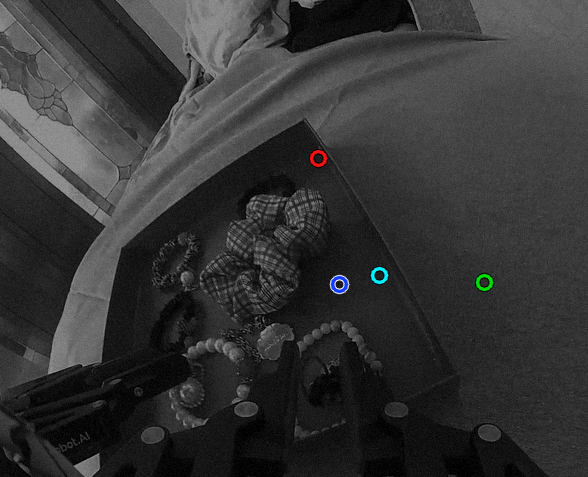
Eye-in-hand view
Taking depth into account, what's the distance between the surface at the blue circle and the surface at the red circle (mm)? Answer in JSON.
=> {"value_mm": 132}
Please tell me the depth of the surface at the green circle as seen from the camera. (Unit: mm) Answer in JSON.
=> {"value_mm": 134}
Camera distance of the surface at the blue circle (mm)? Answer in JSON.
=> {"value_mm": 178}
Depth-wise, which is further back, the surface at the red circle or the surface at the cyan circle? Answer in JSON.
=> {"value": "surface at the red circle"}
